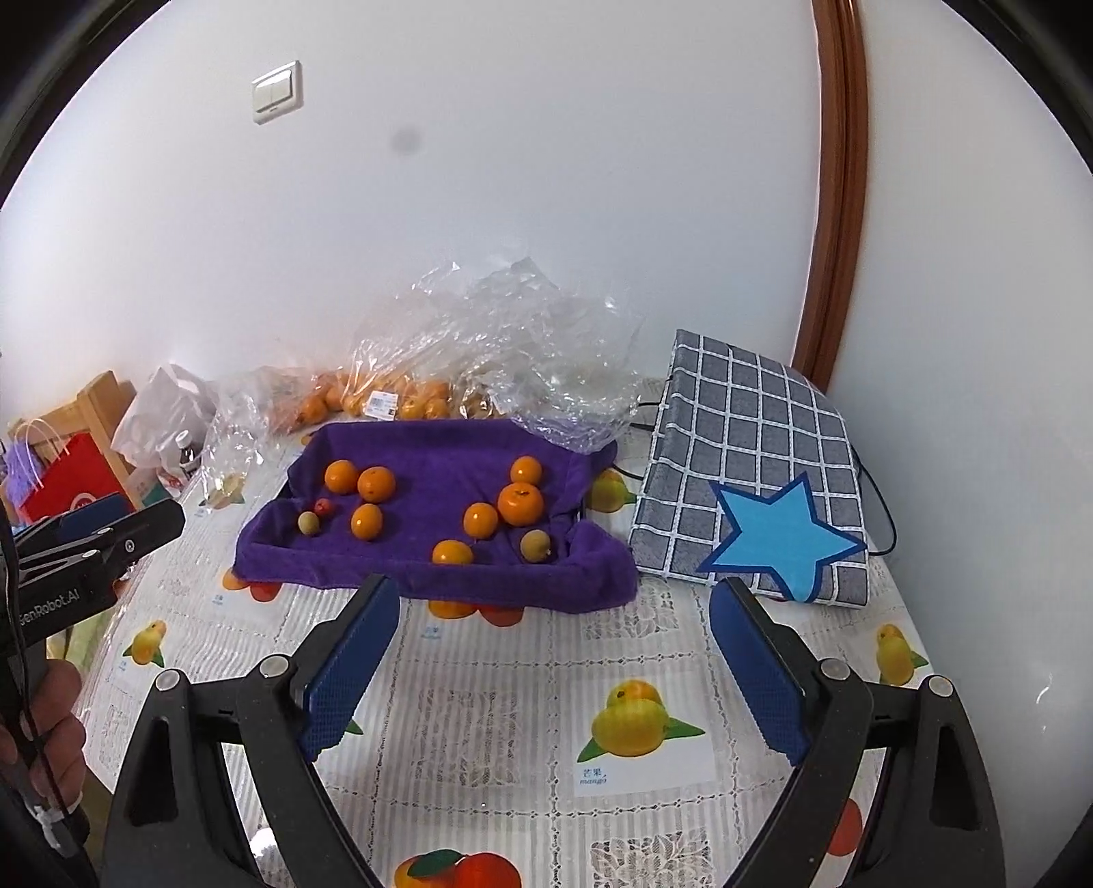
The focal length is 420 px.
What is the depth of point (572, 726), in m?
0.26
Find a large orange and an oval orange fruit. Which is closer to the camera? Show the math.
Large orange: at (521, 507), depth ~ 37.9 cm
Oval orange fruit: at (339, 476), depth ~ 42.2 cm
Comparison: 37.9 < 42.2
Answer: large orange
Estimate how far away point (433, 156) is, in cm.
43.0
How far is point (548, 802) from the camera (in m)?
0.21
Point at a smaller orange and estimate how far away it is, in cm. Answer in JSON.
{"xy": [366, 522], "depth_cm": 37.1}
